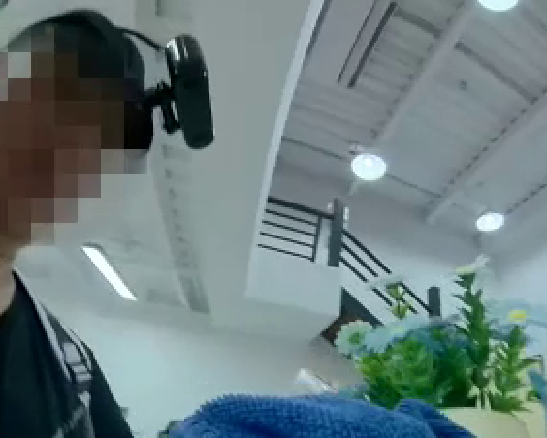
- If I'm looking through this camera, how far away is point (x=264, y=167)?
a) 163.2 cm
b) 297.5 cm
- a
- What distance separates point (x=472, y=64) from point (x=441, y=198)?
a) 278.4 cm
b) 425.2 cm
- a
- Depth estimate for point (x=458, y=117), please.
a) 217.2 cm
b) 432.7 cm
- b
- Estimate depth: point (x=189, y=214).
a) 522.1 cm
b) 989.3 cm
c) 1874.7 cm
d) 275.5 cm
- d
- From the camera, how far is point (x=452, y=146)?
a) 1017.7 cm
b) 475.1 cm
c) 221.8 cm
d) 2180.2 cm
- b
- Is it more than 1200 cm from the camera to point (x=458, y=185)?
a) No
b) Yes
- a
